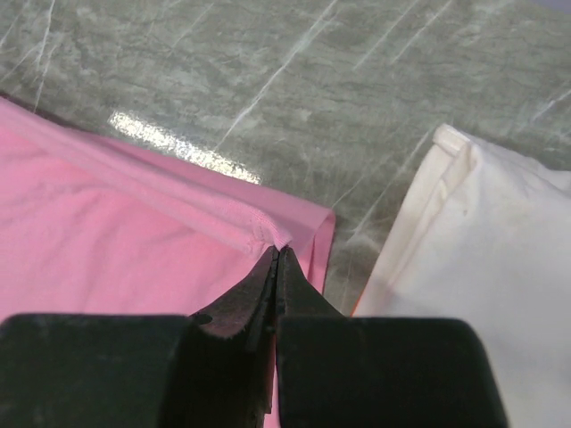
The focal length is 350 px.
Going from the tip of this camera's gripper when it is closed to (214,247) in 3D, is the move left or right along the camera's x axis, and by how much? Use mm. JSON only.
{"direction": "left", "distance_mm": 51}

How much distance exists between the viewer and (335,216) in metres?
0.248

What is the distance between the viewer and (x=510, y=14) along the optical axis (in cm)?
23.7

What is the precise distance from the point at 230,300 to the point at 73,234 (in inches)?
9.16

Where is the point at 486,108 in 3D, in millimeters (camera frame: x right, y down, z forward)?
(133, -71, 238)

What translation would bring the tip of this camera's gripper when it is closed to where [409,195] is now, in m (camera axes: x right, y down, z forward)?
(0.074, -0.028, 0.056)

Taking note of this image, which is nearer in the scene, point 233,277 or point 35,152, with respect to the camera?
point 233,277

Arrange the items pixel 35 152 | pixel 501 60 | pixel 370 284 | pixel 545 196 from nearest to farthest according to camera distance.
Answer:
pixel 545 196, pixel 370 284, pixel 501 60, pixel 35 152

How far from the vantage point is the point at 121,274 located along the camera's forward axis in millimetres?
261

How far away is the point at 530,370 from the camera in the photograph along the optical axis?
17.5 centimetres

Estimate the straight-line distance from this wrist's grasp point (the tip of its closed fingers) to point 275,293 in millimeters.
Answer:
52

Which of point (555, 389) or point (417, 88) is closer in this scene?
point (555, 389)

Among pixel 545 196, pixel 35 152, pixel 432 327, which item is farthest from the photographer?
pixel 35 152

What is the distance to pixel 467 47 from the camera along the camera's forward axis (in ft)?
0.787

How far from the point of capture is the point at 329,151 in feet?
0.818

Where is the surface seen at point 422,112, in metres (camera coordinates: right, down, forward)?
(0.090, -0.069, 0.243)

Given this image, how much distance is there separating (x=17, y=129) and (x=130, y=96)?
93 millimetres

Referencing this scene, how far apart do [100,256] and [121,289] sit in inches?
1.18

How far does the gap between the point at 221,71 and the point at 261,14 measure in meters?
0.051

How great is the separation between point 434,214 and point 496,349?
2.94 inches

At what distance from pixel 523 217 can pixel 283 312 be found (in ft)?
0.469

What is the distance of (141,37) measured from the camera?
26.8 cm

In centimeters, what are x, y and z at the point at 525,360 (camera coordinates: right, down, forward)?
(11.8, 7.5, 17.5)

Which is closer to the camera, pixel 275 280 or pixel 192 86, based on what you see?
pixel 275 280

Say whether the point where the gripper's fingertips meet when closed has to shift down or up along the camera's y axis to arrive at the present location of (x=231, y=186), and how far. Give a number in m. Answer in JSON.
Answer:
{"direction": "up", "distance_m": 0.037}

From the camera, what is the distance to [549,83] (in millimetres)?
234

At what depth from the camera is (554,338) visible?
17.5 cm
